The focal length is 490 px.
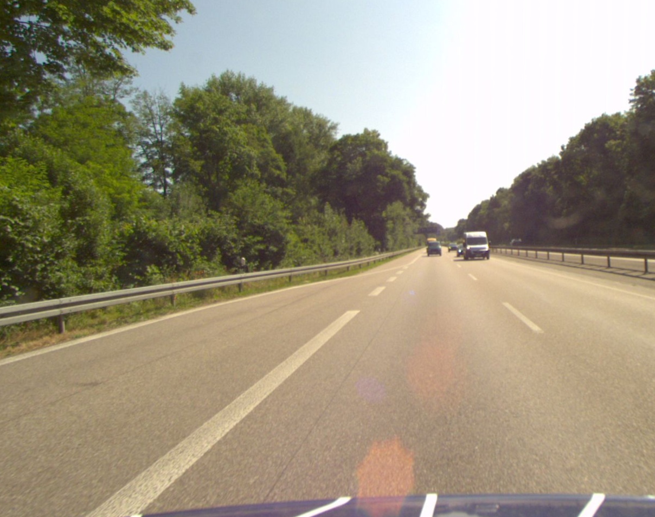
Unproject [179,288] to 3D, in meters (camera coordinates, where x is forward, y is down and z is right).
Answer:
(15.02, 0.81, -3.89)

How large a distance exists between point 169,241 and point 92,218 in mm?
3200

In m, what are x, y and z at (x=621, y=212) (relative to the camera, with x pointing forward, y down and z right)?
(52.46, -5.45, 34.92)

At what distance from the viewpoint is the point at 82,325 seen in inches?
490

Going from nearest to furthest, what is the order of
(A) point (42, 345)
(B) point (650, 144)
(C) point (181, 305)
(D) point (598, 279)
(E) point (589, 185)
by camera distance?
(A) point (42, 345) < (C) point (181, 305) < (D) point (598, 279) < (B) point (650, 144) < (E) point (589, 185)

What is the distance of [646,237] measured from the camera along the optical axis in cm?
4704

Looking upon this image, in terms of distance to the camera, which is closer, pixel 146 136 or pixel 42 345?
pixel 42 345

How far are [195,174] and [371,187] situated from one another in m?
19.2

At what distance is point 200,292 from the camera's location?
16.1 meters

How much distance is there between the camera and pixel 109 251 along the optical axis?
50.5 ft

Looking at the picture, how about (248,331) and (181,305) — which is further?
(181,305)

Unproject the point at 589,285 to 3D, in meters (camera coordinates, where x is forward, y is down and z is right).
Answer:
(15.50, 0.94, 9.02)

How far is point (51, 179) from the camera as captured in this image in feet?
104

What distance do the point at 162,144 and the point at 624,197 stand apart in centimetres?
5649

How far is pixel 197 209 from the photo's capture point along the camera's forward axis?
1956 inches

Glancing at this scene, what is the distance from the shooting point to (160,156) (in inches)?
2332

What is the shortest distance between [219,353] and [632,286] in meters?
13.0

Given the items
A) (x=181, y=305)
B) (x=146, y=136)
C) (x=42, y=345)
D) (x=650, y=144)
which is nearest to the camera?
(x=42, y=345)

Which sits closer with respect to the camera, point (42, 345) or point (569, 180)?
point (42, 345)

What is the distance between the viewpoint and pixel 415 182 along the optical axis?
208 ft

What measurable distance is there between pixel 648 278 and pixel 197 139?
5548 centimetres

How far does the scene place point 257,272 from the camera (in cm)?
2343

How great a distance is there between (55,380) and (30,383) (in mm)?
272
